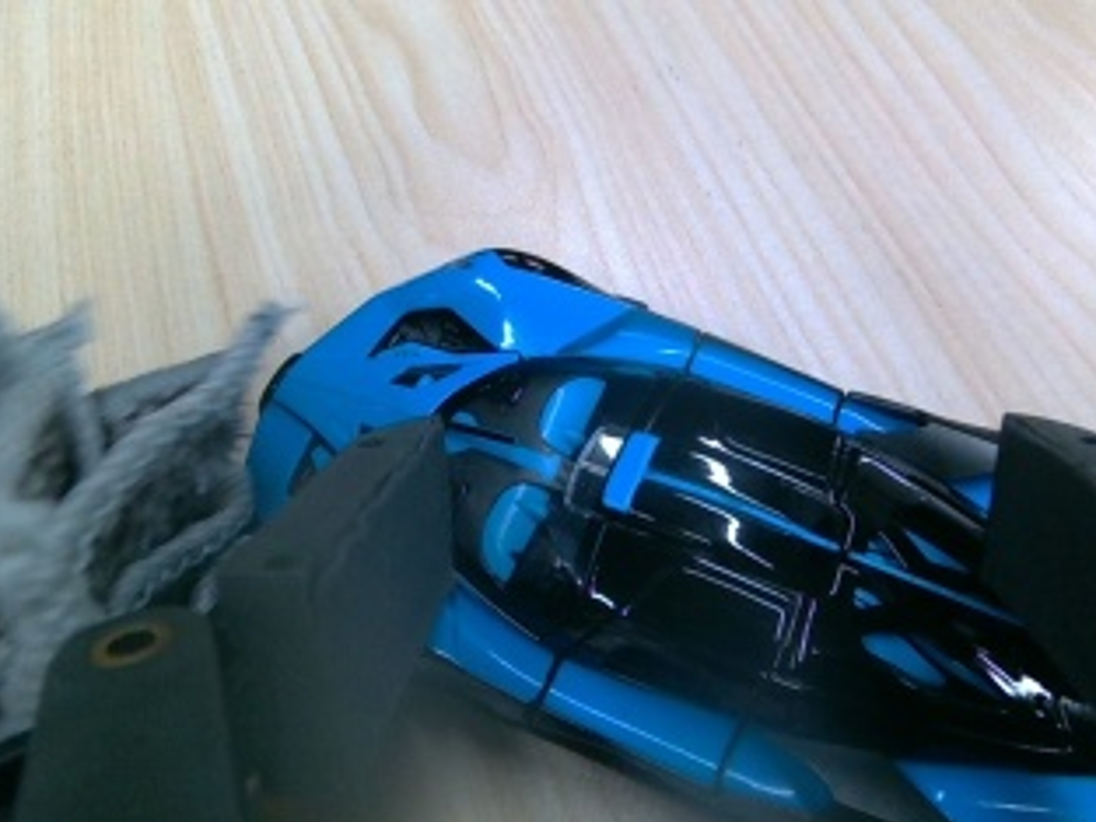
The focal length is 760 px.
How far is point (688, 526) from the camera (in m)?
0.088
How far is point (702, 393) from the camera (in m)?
0.103
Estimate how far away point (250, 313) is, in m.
0.149
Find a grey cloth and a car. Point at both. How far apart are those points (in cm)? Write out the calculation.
Grey cloth: pixel (75, 484), depth ≈ 10.6 cm
Car: pixel (726, 613), depth ≈ 8.7 cm
Difference in the image plane ≈ 9.1 cm
Depth difference = 10.6 - 8.7 = 1.9 cm
Distance = √(difference in the image plane² + depth difference²) = √(9.1² + 1.9²) = 9.3 cm
